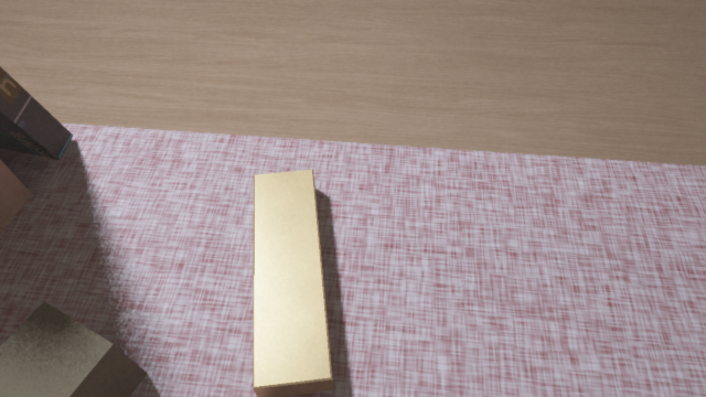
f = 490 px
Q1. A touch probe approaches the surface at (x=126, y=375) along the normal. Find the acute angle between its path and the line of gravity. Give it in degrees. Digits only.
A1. 90

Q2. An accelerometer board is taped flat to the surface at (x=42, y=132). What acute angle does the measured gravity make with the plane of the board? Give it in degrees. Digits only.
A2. 0

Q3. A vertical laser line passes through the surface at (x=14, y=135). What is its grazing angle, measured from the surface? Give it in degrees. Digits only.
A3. 11

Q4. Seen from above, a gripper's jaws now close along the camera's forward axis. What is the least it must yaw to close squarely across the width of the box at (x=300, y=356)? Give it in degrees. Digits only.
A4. 83

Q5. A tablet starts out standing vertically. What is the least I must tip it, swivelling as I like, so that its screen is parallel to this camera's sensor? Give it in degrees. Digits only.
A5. 54

